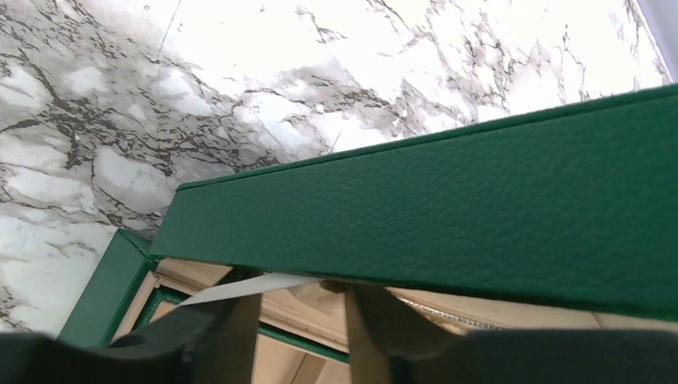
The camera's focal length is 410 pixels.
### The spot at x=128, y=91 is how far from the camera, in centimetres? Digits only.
18.5

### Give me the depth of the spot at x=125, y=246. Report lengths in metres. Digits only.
0.178

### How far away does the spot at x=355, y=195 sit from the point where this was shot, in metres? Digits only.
0.095

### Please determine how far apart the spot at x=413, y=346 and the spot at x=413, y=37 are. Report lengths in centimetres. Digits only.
24.1

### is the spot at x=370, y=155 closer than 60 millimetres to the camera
no

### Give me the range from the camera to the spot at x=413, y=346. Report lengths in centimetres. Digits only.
6.9

